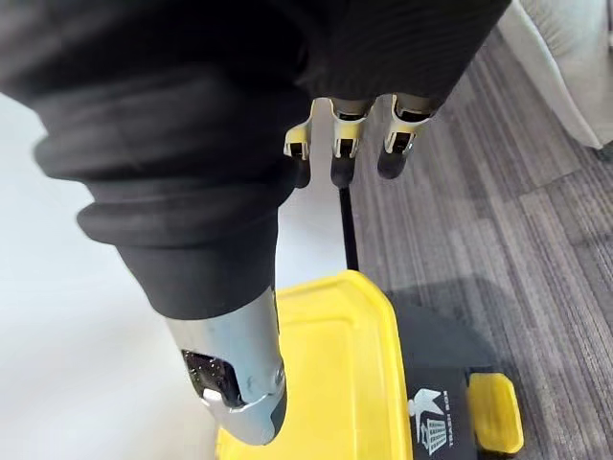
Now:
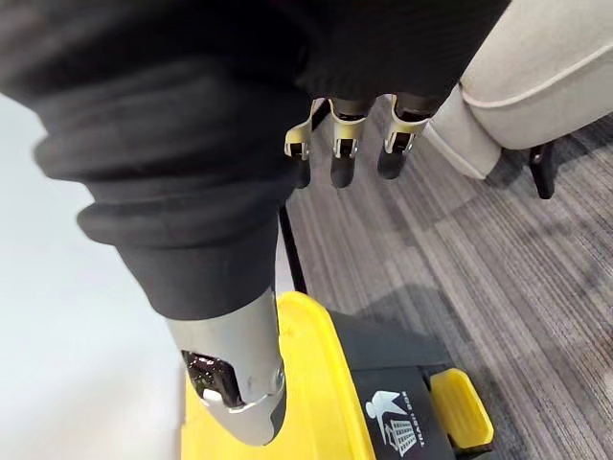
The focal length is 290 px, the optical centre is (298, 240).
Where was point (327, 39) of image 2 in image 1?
on the gripper
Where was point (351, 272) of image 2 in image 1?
[408, 237]
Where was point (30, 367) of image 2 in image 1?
[108, 279]
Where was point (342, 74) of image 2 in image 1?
on the gripper
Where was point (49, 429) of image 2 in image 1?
[122, 335]
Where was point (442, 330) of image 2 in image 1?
[503, 311]
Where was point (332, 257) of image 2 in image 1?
[390, 219]
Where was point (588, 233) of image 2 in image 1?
out of view
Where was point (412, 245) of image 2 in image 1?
[486, 217]
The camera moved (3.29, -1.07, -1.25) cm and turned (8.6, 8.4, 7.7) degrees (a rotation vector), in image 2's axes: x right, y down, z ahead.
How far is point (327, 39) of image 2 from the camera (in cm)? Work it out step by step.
Same point in image 1: it moves with the camera, so can't triangulate
Depth by eye ≈ 5.3 cm
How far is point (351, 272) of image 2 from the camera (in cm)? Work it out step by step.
Same point in image 1: (408, 237)
Lens distortion: small
Corrected for the turn = (408, 237) rotated by (-8.6, -8.4, -7.7) degrees = (364, 268)
Parallax in x = 364 - 351 = 13 px
Pixels from centre = 364 - 298 = 66 px
Depth = (focal length * move right - pixels from centre * move ahead) / parallax = (290 * 3.29 - 66 * (-1.25)) / 13 = (954.1 - (-82.5)) / 13 = 1036.6 / 13 = 79.7 cm
